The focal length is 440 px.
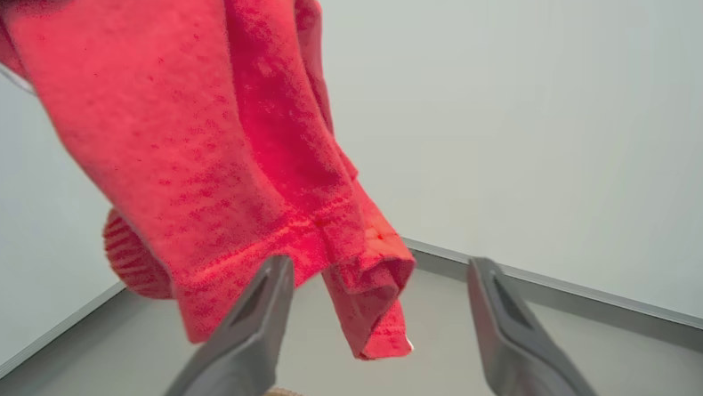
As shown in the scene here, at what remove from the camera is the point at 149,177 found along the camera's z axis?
11.5 cm

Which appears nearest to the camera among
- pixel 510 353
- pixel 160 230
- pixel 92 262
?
pixel 510 353

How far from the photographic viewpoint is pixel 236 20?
0.13m

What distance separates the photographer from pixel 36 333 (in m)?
0.61

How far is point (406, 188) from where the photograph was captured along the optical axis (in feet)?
2.50

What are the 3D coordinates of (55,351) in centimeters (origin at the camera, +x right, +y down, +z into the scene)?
(-48.7, 25.4, 70.5)

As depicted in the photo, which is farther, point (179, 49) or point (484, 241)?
point (484, 241)

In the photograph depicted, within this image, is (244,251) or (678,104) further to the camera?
(678,104)

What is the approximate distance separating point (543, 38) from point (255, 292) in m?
0.58

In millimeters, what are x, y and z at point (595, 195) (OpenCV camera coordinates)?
(351, -3, 620)

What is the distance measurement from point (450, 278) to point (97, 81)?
0.78 m

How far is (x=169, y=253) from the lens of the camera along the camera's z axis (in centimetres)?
11.7

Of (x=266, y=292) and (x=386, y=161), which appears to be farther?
(x=386, y=161)

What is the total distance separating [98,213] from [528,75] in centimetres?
64.9

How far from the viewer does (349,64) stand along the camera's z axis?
710 mm

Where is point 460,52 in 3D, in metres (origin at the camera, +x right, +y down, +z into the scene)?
(0.152, -0.201, 0.623)

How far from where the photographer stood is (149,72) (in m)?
0.12

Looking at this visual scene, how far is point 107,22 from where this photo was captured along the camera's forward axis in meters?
0.12

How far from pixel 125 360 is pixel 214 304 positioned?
2.262 ft

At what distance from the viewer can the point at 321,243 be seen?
0.14 metres

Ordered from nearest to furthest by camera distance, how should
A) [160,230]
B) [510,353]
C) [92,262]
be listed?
[510,353], [160,230], [92,262]

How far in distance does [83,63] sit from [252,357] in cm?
8.7

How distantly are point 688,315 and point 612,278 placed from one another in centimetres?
11.9
